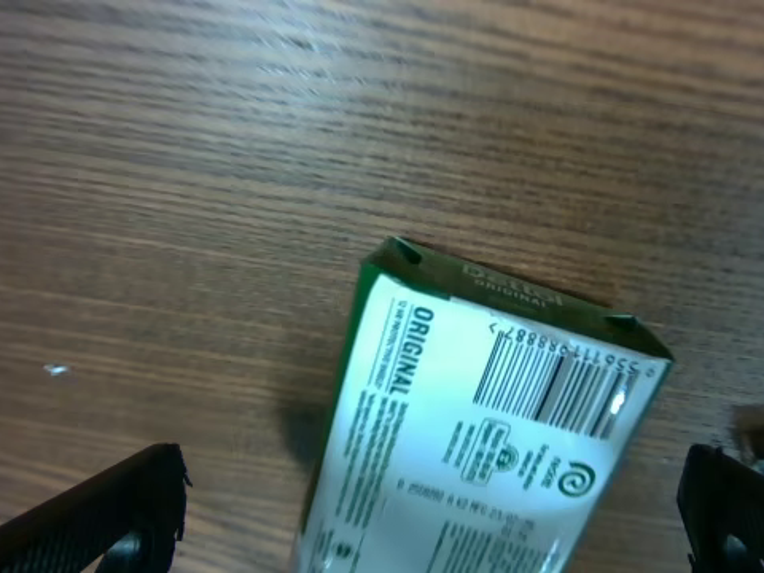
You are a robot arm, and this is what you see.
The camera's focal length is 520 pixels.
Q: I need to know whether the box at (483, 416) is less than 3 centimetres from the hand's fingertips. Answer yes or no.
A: Yes
